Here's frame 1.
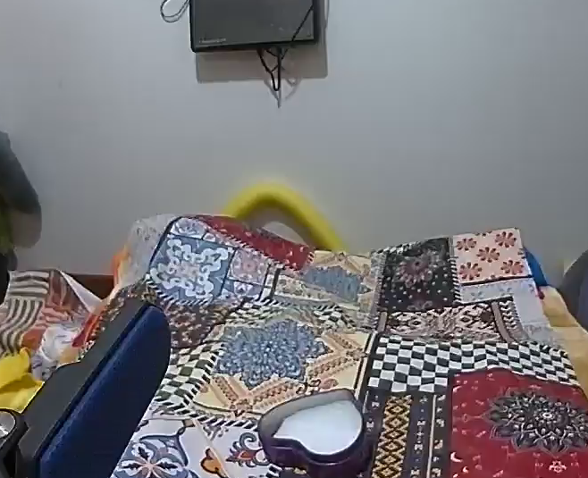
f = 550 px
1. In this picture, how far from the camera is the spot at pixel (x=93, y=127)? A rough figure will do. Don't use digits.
one hundred seventy-eight centimetres
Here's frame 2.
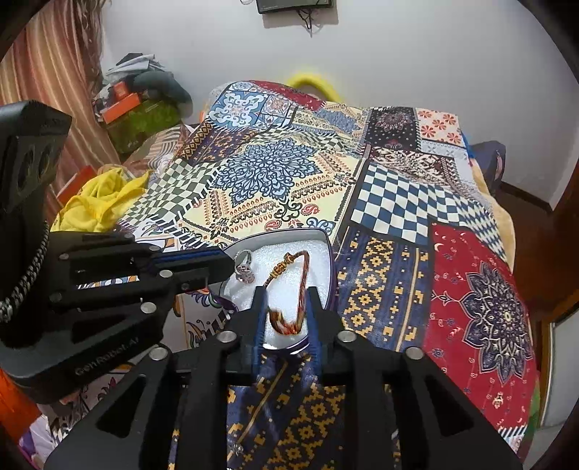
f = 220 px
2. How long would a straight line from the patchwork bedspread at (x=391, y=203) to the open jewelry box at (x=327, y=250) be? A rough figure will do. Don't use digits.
eleven centimetres
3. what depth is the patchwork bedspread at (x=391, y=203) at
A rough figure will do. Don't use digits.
twenty-one centimetres
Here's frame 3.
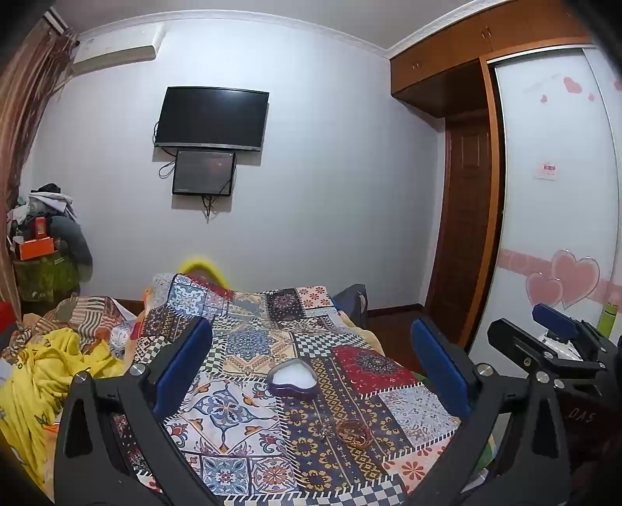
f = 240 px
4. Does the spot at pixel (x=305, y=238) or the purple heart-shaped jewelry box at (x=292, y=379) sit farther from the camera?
the spot at pixel (x=305, y=238)
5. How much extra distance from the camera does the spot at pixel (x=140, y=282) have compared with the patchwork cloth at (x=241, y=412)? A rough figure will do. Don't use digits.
one hundred four centimetres
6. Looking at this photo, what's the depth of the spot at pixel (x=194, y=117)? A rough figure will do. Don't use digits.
one hundred twenty-three centimetres
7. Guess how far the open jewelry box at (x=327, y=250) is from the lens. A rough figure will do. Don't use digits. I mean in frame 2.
seventeen centimetres
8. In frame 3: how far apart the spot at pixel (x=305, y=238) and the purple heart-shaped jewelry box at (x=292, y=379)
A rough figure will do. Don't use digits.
one hundred thirty-four centimetres
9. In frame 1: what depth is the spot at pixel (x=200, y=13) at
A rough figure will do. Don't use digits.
one hundred fifty-three centimetres
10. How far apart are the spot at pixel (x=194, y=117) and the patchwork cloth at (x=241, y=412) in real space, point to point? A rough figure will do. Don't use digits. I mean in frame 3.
one hundred fifty-eight centimetres
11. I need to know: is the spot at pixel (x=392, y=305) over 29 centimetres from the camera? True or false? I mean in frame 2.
false
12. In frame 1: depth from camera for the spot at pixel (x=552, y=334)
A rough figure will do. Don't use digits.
seventy-one centimetres
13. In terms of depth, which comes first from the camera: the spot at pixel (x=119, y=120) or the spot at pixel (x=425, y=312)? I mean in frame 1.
the spot at pixel (x=425, y=312)
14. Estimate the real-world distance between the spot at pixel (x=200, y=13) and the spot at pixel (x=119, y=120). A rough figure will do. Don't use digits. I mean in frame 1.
forty-six centimetres
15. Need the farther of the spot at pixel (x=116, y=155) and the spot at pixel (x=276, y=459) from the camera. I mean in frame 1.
the spot at pixel (x=116, y=155)
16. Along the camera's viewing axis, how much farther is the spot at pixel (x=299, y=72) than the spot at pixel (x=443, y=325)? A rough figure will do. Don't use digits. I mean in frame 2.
eighty-nine centimetres
